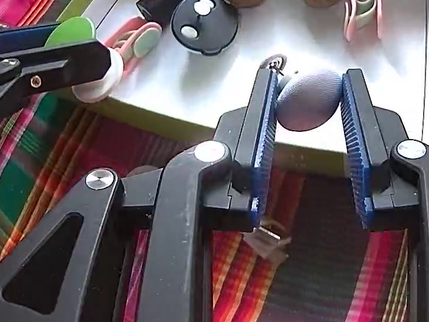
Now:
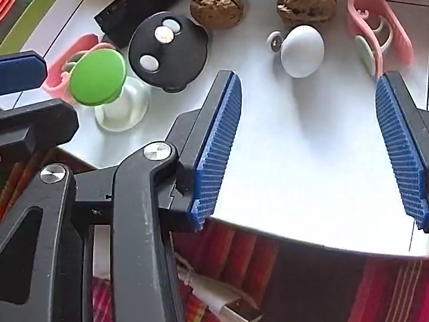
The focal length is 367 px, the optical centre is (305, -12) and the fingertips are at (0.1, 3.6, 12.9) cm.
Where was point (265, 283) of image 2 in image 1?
[294, 210]
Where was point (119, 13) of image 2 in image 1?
out of view
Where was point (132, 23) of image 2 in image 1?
[172, 3]
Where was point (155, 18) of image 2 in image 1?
out of view
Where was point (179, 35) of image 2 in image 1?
[214, 10]
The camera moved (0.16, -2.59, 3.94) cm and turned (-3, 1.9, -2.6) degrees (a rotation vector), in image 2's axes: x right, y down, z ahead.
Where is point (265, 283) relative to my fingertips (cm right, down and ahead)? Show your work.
In image 1: (294, 210)
Lens distortion: too large to triangulate
Depth: about 11.5 cm
Right of the camera: about -1.6 cm
Down from the camera: about 12.2 cm
Offset = (right, down, depth) - fingertips = (-1.6, 12.2, 11.5) - (0.1, 3.6, 12.9) = (-1.7, 8.6, -1.4) cm
Between the fingers? no
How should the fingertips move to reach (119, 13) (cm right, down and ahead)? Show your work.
In image 1: out of view, so can't triangulate
Depth: about 19.3 cm
Right of the camera: about -10.8 cm
Down from the camera: about 1.4 cm
Offset = (right, down, depth) - fingertips = (-10.8, 1.4, 19.3) - (0.1, 3.6, 12.9) = (-10.9, -2.2, 6.4) cm
Between the fingers? no
